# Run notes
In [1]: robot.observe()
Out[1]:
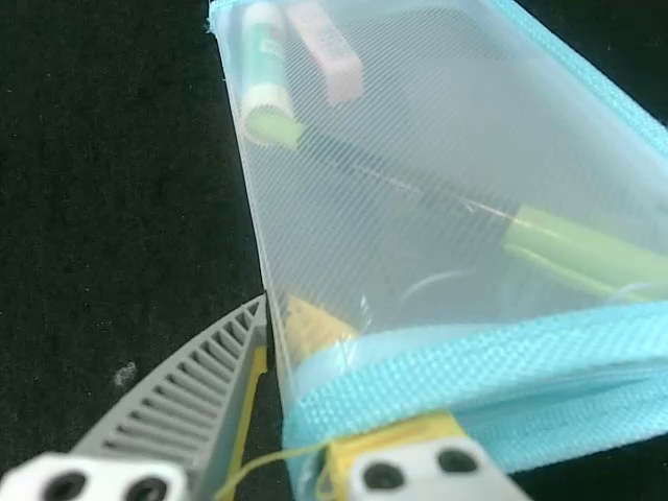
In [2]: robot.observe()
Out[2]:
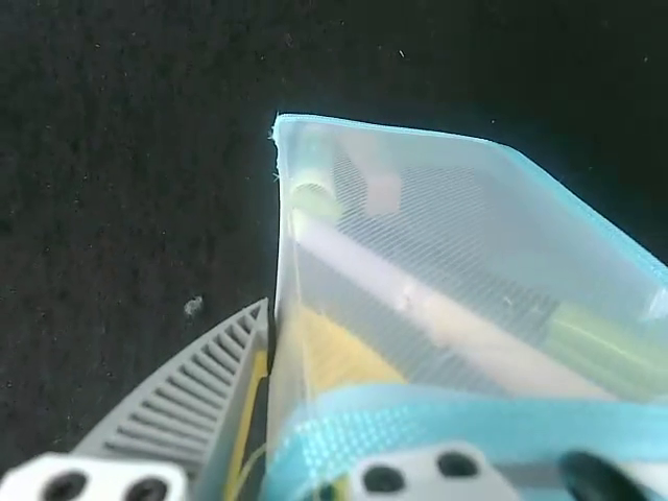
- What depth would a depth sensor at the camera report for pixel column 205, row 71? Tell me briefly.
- It's 305mm away.
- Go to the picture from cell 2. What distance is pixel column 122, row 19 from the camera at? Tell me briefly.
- Its depth is about 304mm.
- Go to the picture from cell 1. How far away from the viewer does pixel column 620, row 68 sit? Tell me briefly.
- Roughly 291mm.
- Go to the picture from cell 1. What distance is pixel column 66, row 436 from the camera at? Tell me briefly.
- That's 266mm.
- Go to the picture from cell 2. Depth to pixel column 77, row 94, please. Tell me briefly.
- 308mm or so.
